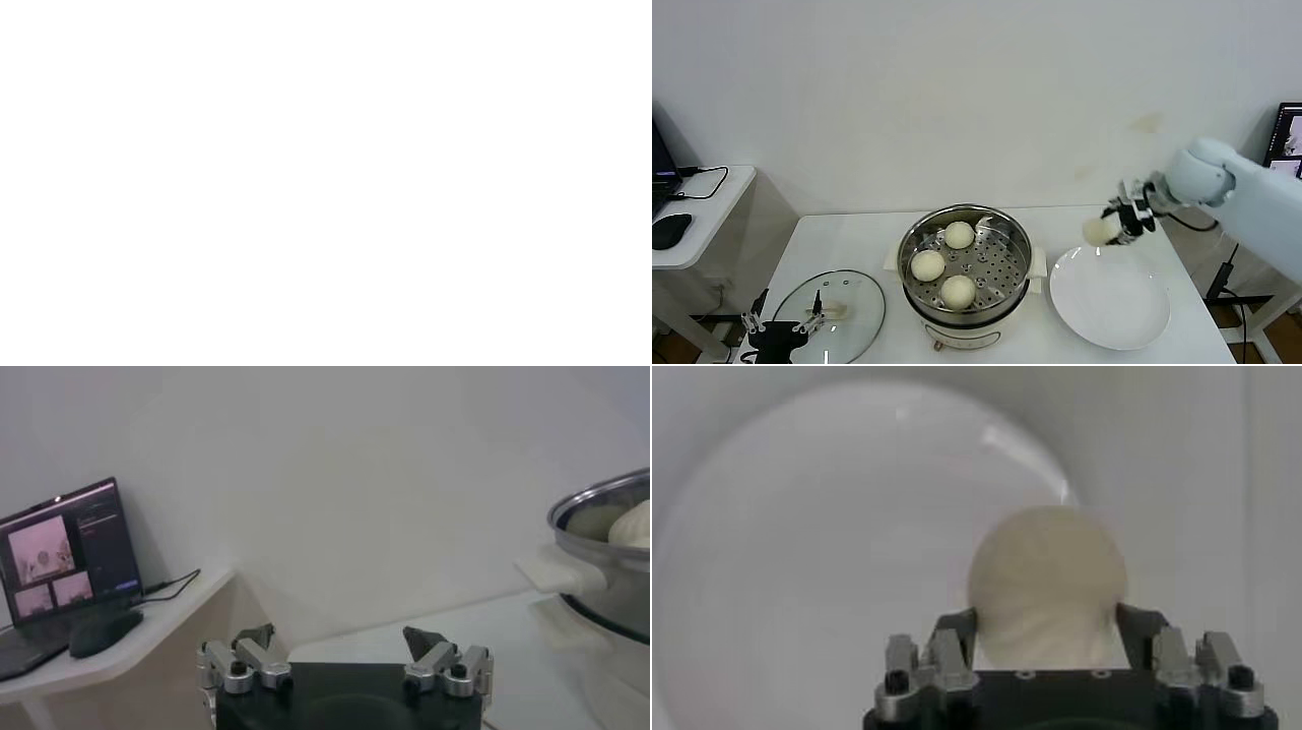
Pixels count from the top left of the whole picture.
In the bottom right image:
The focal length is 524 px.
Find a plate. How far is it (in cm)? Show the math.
Location: (817, 566)
Endpoints: (696, 476), (906, 632)
Span in the image = √((906 - 696)² + (632 - 476)²) = 262 px
True span ≈ 17.7 cm
Depth = focal length · true span / span in the image = 524 · 17.7 / 262 = 35.4 cm
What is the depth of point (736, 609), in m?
0.347
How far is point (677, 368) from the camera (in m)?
0.345
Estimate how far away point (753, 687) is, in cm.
35.0
